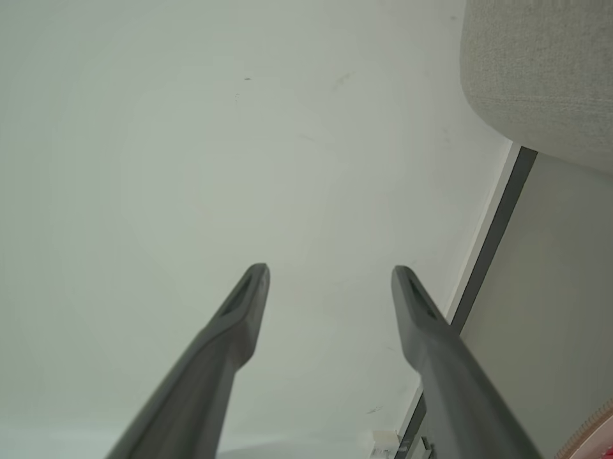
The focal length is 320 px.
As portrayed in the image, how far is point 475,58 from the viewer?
0.305 m

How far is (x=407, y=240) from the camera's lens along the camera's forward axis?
2.305 feet

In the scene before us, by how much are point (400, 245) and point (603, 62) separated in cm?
55.9

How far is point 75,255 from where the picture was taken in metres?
0.705

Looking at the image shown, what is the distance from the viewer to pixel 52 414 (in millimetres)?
899

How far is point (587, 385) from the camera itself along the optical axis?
434 mm

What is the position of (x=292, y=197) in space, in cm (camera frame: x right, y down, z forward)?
(-3.0, -6.7, 65.8)

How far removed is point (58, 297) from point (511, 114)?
0.938 metres

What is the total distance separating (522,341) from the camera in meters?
0.590

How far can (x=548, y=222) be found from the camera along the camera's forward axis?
22.56 inches

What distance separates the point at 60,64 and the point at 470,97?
650mm

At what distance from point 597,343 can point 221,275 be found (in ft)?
2.400

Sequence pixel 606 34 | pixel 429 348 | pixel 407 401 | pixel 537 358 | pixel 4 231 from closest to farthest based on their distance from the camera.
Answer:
1. pixel 429 348
2. pixel 606 34
3. pixel 537 358
4. pixel 4 231
5. pixel 407 401

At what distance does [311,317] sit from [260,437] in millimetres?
526

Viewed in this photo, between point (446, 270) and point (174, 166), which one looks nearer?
point (174, 166)

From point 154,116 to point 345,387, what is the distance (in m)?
0.838

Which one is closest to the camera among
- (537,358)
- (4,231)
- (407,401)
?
(537,358)

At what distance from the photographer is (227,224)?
68.1cm

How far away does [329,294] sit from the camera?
75.8cm

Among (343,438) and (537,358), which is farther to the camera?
(343,438)

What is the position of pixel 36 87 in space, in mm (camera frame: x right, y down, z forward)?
(-468, -246, 573)

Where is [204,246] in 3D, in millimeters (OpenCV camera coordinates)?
(-224, 38, 702)

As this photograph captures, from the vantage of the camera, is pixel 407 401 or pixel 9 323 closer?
pixel 9 323
